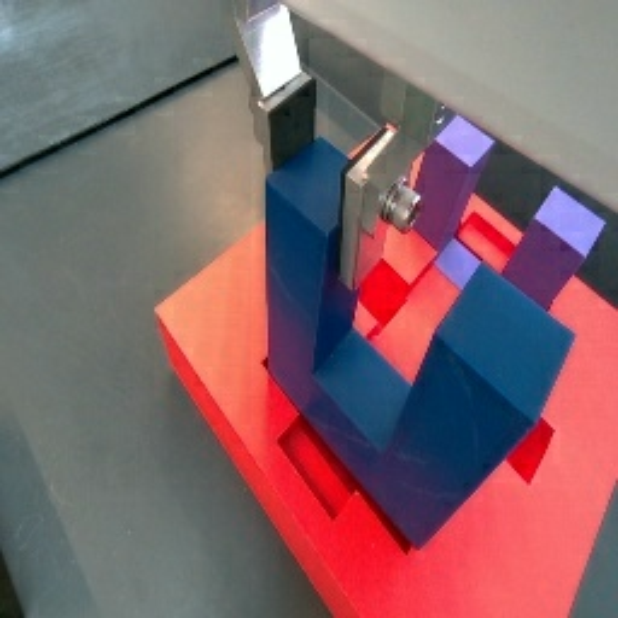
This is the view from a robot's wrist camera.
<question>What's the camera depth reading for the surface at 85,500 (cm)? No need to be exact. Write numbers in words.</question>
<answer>Twenty-two centimetres.</answer>
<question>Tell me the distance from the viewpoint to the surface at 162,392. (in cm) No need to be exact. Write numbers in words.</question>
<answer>Twenty-six centimetres.</answer>
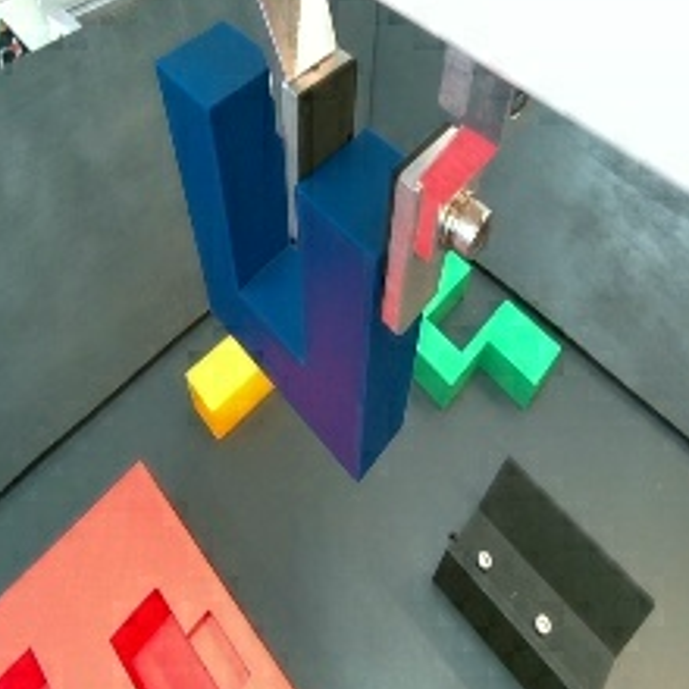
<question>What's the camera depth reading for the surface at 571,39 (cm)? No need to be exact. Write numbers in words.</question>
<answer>Seven centimetres.</answer>
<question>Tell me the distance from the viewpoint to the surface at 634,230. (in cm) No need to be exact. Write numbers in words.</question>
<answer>Forty-three centimetres.</answer>
